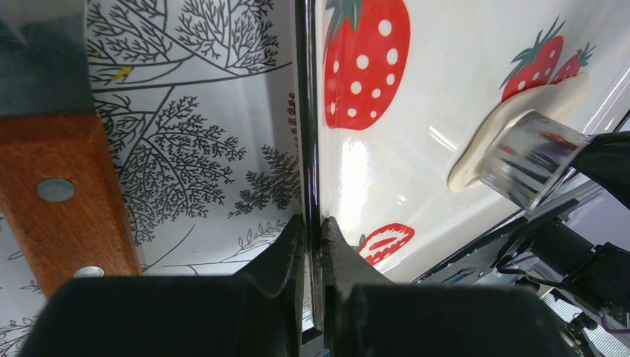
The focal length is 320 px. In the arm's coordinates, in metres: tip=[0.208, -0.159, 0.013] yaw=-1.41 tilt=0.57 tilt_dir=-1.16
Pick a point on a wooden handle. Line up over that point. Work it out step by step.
Wooden handle: at (73, 232)
Spot straight below the gripper: (312, 222)
Error right in the image ≈ -0.076 m
Error up in the image ≈ 0.051 m (as if seen from straight overhead; perspective puts the point's pixel below the landing spot)
Image right, in the arm's axes = (cos(yaw), sin(yaw)) = (cos(-1.41), sin(-1.41)) = (0.160, -0.987)
Image up, in the arm's axes = (-sin(yaw), cos(yaw)) = (0.987, 0.160)
Move = error right · image right + error up · image up = -0.076 · (0.160, -0.987) + 0.051 · (0.987, 0.160) = (0.038, 0.083) m
Target = tip + move = (0.208, -0.159) + (0.038, 0.083) = (0.246, -0.076) m
Length of the move = √(0.038² + 0.083²) = 0.091 m
Lined up to begin with (within 0.02 m)? 0.091 ≥ 0.02, so no
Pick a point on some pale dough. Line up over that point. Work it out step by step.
Pale dough: at (554, 100)
Spot straight below the gripper: (312, 222)
Error right in the image ≈ 0.186 m
Error up in the image ≈ 0.013 m
Image right, in the arm's axes = (cos(yaw), sin(yaw)) = (cos(-1.41), sin(-1.41)) = (0.160, -0.987)
Image up, in the arm's axes = (-sin(yaw), cos(yaw)) = (0.987, 0.160)
Move = error right · image right + error up · image up = 0.186 · (0.160, -0.987) + 0.013 · (0.987, 0.160) = (0.043, -0.182) m
Target = tip + move = (0.208, -0.159) + (0.043, -0.182) = (0.251, -0.341) m
Length of the move = √(0.043² + (-0.182)²) = 0.187 m
Lined up to begin with (within 0.02 m)? 0.187 ≥ 0.02, so no
